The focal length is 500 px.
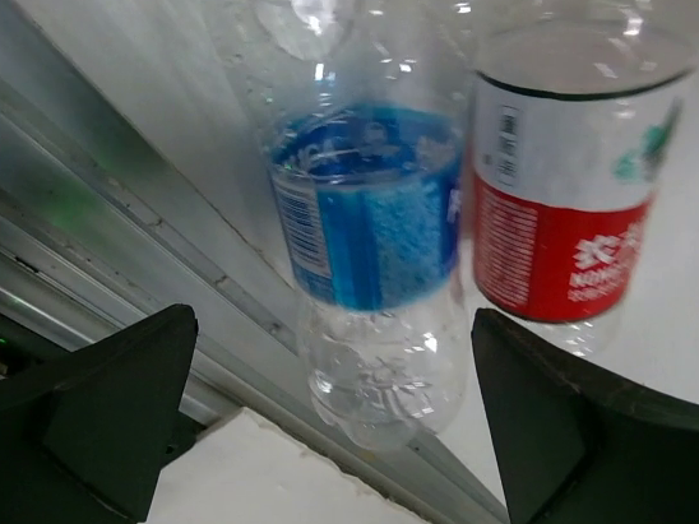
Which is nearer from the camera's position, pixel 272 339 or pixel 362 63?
pixel 362 63

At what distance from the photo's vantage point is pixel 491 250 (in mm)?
175

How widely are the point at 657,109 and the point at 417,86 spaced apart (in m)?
0.07

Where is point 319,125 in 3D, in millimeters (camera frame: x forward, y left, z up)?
(156, 9, 43)

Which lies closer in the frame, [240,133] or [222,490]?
[240,133]

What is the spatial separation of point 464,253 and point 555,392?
13.8cm

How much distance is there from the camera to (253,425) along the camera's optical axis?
0.25 meters

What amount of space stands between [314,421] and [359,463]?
6.3 cm

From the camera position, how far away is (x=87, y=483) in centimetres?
9.1

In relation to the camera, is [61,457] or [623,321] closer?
[61,457]

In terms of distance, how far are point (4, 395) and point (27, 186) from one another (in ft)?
0.34

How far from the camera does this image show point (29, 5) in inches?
4.99

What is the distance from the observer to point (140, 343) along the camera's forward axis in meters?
0.11

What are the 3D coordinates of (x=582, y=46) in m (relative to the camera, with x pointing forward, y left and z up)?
(0.134, -0.063, 0.058)

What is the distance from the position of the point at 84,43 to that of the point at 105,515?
0.390ft

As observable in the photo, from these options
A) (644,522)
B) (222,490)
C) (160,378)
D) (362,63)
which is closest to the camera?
(644,522)

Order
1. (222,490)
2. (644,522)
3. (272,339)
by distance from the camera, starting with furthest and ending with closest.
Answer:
(222,490) > (272,339) > (644,522)

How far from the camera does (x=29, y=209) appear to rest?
0.16m

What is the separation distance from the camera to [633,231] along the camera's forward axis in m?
0.17

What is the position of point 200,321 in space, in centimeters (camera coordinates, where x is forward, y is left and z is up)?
(20.8, 6.2, -2.5)

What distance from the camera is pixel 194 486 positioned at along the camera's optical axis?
0.26m

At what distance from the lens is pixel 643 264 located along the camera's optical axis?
0.29m

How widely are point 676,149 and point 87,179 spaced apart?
0.840ft
